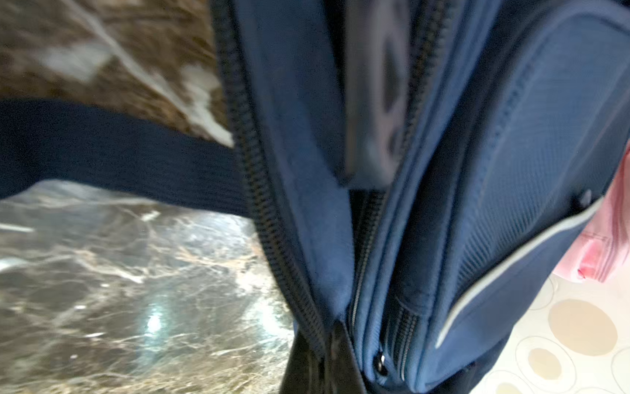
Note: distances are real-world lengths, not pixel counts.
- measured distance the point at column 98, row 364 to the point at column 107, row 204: 8 centimeters
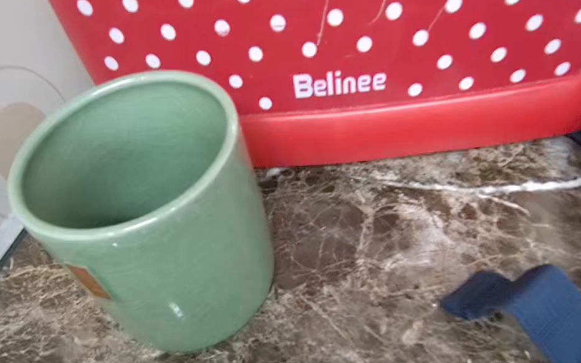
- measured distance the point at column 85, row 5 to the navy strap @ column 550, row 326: 22 centimeters
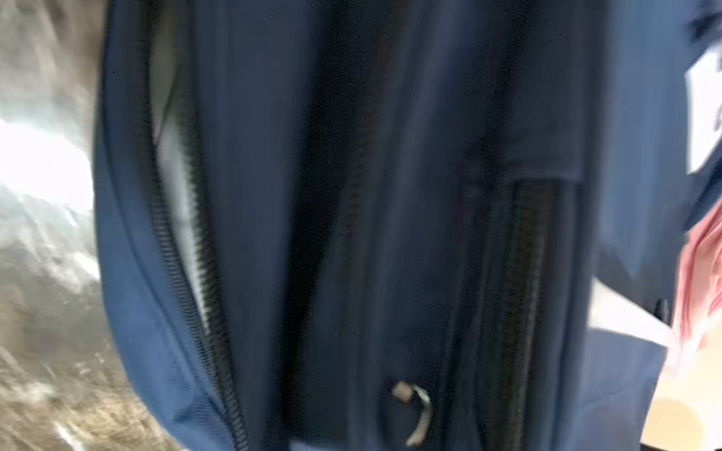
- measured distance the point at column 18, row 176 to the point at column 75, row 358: 7 centimeters
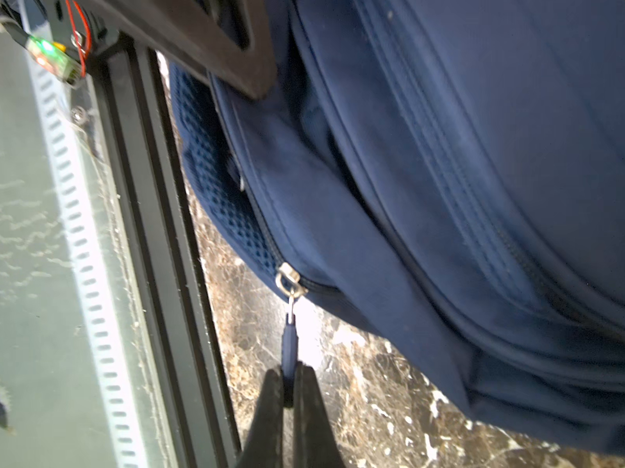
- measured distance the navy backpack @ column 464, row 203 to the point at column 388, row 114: 4 centimeters
